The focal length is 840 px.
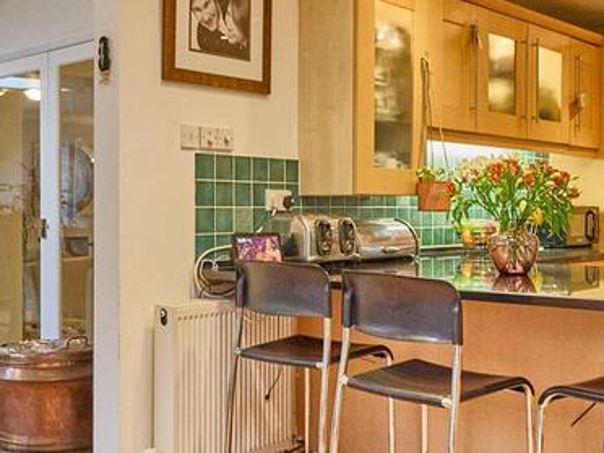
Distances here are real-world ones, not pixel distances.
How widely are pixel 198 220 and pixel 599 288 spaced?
143 cm

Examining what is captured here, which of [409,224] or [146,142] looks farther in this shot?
[409,224]

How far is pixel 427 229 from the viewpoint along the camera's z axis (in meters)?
4.22

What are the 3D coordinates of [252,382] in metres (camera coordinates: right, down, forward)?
(-0.18, 0.57, 3.05)

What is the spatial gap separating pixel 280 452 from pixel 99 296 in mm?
924

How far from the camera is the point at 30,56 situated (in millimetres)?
4721

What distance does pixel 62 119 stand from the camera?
4588 mm

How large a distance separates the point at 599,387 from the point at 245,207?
157 cm

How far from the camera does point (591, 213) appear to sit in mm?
5128

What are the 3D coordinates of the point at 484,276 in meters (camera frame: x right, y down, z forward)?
(0.61, 0.17, 2.80)

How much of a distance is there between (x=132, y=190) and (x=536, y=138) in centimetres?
239

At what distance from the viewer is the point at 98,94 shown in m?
2.89

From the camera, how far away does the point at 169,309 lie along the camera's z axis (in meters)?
2.84

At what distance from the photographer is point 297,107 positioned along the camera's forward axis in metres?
3.48

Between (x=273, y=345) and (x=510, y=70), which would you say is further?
(x=510, y=70)

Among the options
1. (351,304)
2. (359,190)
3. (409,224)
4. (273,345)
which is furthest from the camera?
(409,224)

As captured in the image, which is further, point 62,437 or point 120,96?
point 62,437

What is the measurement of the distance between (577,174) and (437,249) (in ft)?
4.96

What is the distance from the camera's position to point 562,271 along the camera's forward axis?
3.12 m

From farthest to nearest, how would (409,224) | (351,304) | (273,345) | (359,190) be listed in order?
(409,224) > (359,190) > (273,345) > (351,304)

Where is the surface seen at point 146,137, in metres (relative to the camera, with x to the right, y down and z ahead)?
(-0.54, -0.31, 2.92)

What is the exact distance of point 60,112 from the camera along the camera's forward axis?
181 inches

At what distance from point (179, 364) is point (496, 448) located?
1.12 m
